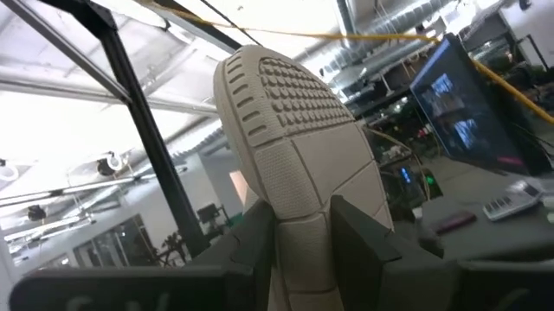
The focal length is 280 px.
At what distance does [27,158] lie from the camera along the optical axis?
3426mm

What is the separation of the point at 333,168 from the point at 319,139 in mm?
13

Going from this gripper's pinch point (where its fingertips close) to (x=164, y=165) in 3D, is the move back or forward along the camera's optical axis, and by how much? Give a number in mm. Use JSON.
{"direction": "forward", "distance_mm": 489}

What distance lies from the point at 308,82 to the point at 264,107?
4.6 cm

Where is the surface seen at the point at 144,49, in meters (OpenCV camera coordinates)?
(-1.447, -1.195, 3.091)

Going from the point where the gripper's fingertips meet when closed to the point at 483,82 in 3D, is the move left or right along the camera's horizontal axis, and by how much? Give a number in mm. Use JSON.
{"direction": "right", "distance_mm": 457}

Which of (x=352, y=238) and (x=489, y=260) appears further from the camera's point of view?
(x=489, y=260)

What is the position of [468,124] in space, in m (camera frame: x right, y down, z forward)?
(0.542, -0.090, 0.775)

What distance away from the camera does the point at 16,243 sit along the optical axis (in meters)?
3.947

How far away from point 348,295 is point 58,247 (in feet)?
17.948

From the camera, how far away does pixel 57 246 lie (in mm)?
4219

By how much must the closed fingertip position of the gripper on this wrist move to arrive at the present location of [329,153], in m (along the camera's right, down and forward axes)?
(0.012, -0.020, 0.006)

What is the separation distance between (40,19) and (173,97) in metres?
3.821

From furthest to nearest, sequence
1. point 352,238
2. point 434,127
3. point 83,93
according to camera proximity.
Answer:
point 83,93 → point 434,127 → point 352,238

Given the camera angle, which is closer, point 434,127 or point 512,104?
point 512,104

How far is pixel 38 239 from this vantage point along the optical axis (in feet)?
13.481

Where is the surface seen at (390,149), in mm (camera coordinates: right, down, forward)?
(1491, -90, 3594)

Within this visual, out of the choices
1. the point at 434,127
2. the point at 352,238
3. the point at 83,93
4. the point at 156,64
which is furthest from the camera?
the point at 156,64

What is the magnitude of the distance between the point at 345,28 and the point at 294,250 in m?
4.635

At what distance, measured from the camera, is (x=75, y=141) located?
11.990 feet

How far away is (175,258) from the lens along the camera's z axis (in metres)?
5.117

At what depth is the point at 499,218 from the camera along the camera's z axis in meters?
0.790

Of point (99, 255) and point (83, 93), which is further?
point (99, 255)

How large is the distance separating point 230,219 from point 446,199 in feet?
16.989

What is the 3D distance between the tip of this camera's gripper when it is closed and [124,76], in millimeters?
641

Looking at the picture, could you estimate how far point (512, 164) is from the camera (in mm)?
652

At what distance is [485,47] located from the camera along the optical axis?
477.6 centimetres
